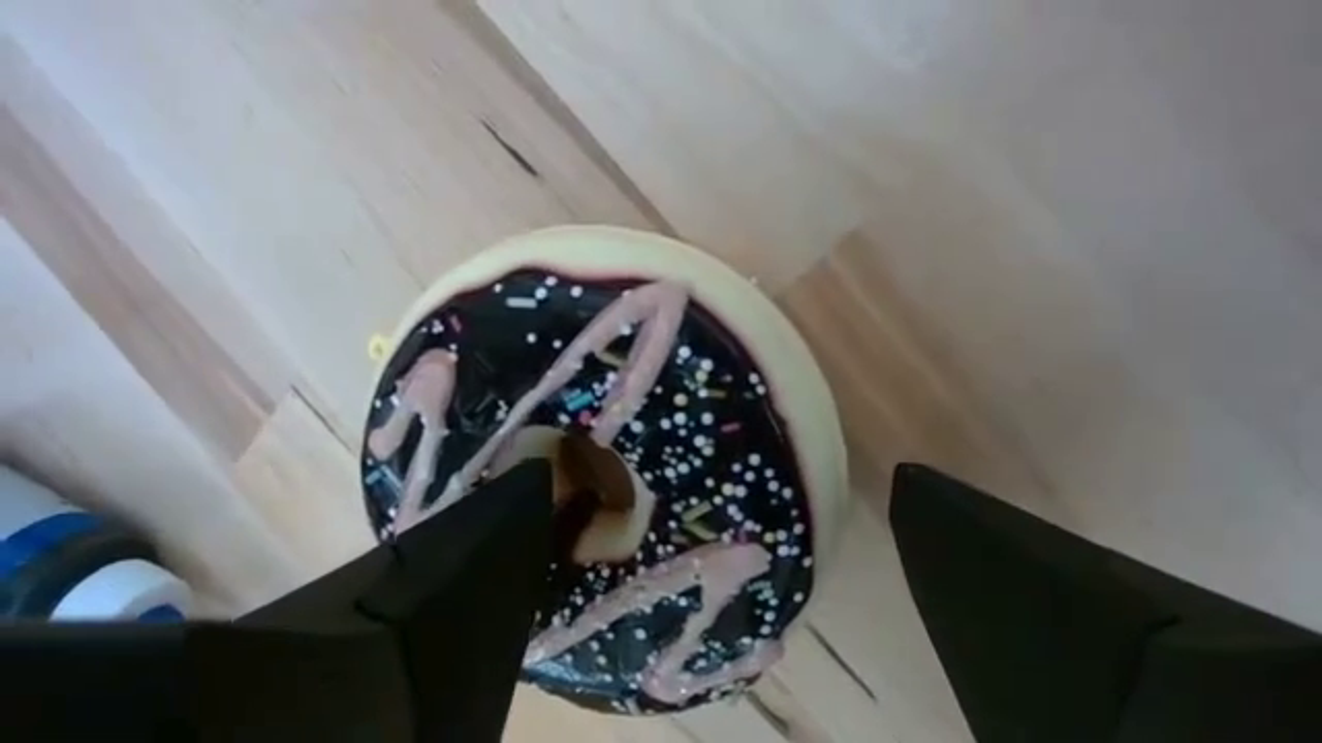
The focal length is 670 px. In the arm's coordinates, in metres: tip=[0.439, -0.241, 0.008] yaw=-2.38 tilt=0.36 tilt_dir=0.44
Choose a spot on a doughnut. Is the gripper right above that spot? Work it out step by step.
Doughnut: pixel (593, 353)
Going straight down, the gripper lands at: (726, 488)
Error right in the picture ≈ -0.014 m
Error up in the picture ≈ 0.026 m
Picture right, in the arm's axes = (cos(yaw), sin(yaw)) = (cos(-2.38), sin(-2.38)) = (-0.724, -0.690)
Picture up, in the arm's axes = (-sin(yaw), cos(yaw)) = (0.690, -0.724)
Move = error right × picture right + error up × picture up = -0.014 × (-0.724, -0.690) + 0.026 × (0.690, -0.724) = (0.028, -0.009) m
Goal = tip + move = (0.439, -0.241) + (0.028, -0.009) = (0.467, -0.250) m
Distance to move = √(0.028² + (-0.009)²) = 0.029 m
Lined up (within 0.02 m)? 0.029 ≥ 0.02, so no
